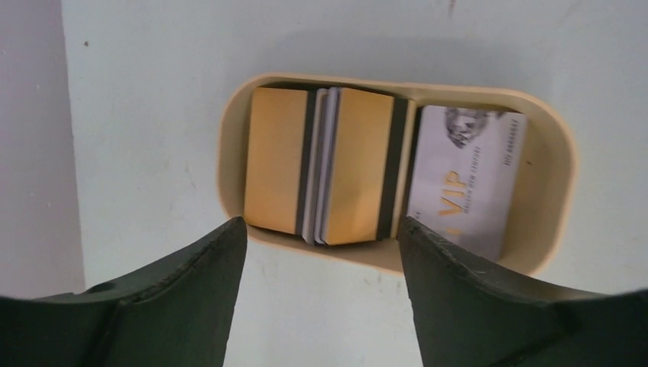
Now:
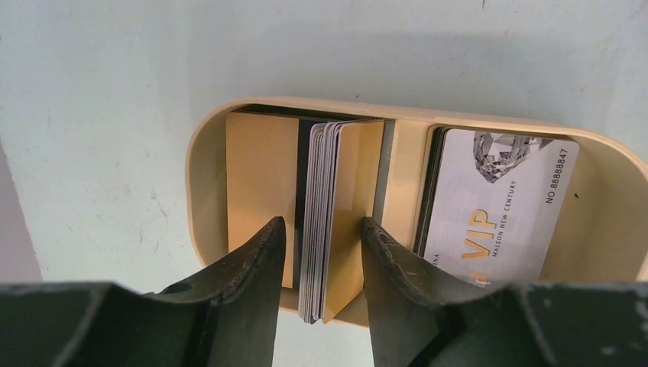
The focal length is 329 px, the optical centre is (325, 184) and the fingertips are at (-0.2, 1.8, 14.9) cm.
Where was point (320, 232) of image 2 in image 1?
[322, 176]
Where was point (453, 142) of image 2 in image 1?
[429, 116]
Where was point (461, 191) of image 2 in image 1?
[436, 156]
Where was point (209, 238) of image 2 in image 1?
[232, 196]
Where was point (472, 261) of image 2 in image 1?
[448, 217]
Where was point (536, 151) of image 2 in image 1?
[494, 121]
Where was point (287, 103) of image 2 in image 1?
[299, 78]
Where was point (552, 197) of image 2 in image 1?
[510, 160]
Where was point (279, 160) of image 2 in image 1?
[291, 124]
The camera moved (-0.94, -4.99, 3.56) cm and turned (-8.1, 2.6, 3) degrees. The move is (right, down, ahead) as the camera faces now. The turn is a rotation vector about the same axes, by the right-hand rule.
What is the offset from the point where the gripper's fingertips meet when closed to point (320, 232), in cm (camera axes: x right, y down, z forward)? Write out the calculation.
Match in image 1: (322, 176)
Lens distortion: small
With the camera's turn undone = (322, 176) rotated by (8.1, -2.6, -3) degrees = (305, 130)
Parallax in y = 130 - 232 = -102 px
Pixels from centre = 130 - 184 = -54 px
Depth = (focal length * move down - pixels from centre * move ahead) / parallax = (329 * (-4.99) - (-54) * 3.56) / (-102) = (-1641.71 - (-192.24)) / (-102) = -1449.47 / (-102) = 14.2 cm
Right of the camera = (x - centre x) * depth / focal length = (320 - 325) * 14.2 / 329 = -0.2 cm
Down from the camera = (y - centre y) * depth / focal length = (232 - 184) * 14.2 / 329 = 2.1 cm
Offset = (right, down, depth) - fingertips = (-0.2, 2.1, 14.2) - (-0.2, 1.8, 14.9) = (0.0, 0.3, -0.7) cm
Between the fingers? yes
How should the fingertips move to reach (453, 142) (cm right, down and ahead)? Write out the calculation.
Match in image 1: (429, 116)
Lens distortion: small
With the camera's turn undone = (429, 116) rotated by (8.1, -2.6, -3) degrees = (412, 62)
Parallax in y = 62 - 142 = -80 px
Pixels from centre = 62 - 184 = -122 px
Depth = (focal length * move down - pixels from centre * move ahead) / parallax = (329 * (-4.99) - (-122) * 3.56) / (-80) = (-1641.71 - (-434.32)) / (-80) = -1207.39 / (-80) = 15.1 cm
Right of the camera = (x - centre x) * depth / focal length = (453 - 325) * 15.1 / 329 = 5.9 cm
Down from the camera = (y - centre y) * depth / focal length = (142 - 184) * 15.1 / 329 = -1.9 cm
Offset = (right, down, depth) - fingertips = (5.9, -1.9, 15.1) - (-0.2, 1.8, 14.9) = (6.1, -3.7, 0.2) cm
Between the fingers? no
